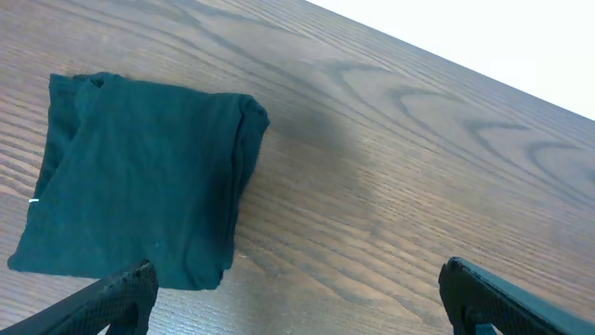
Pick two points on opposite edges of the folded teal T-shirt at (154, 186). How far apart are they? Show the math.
Actual size: about 17.0 cm
Endpoints: (41, 168), (239, 200)
Size in the image = sqrt((239 - 41)^2 + (200 - 168)^2) = 201 px
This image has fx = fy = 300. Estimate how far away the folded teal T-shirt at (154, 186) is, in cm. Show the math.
Distance from the camera = focal length * actual size / size in the image = 300 * 17.0 / 201 = 25.4 cm
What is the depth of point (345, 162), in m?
0.33
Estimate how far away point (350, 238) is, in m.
0.30
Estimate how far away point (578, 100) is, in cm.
43.0
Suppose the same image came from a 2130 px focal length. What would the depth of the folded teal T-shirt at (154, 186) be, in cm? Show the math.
Distance from the camera = focal length * actual size / size in the image = 2130 * 17.0 / 201 = 180.1 cm
